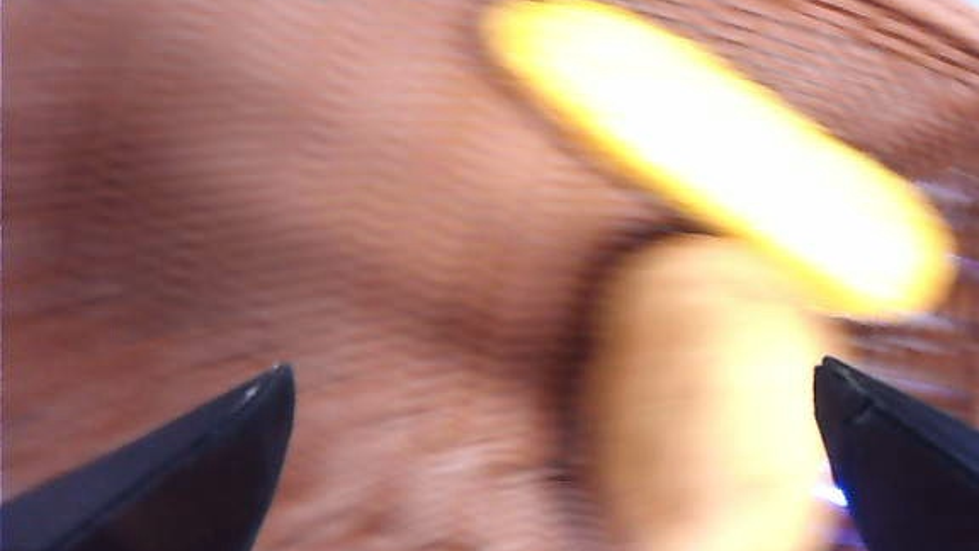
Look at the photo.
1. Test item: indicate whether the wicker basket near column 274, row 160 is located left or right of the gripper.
Left
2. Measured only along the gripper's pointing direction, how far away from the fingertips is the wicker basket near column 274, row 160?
Approx. 0.095 m
